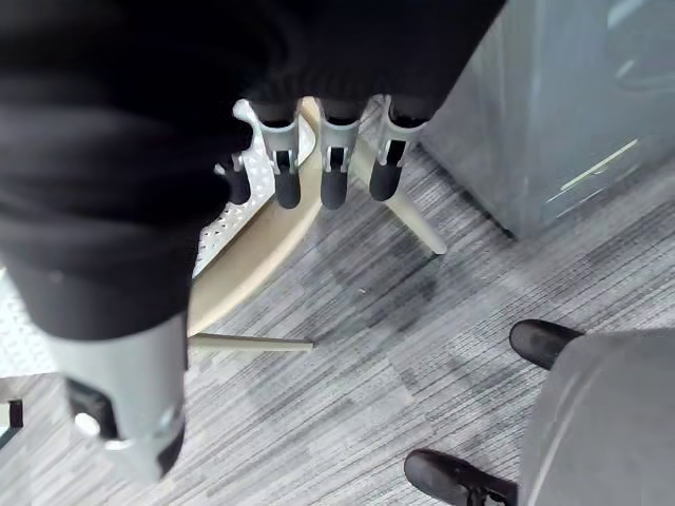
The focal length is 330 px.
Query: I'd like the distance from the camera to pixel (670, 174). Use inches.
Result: Pixel (670, 174) sits 18.0 inches from the camera.
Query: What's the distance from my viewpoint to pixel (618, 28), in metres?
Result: Relative to the camera, pixel (618, 28) sits at a depth of 0.197 metres.
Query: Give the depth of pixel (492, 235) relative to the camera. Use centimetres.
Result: From the lens, pixel (492, 235) is about 54.3 centimetres away.
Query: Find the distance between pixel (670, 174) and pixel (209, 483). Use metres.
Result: Pixel (670, 174) and pixel (209, 483) are 0.983 metres apart.
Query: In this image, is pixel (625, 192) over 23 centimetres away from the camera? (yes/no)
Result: Yes
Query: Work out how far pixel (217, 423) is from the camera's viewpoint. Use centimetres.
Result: The range from the camera to pixel (217, 423) is 73.3 centimetres.
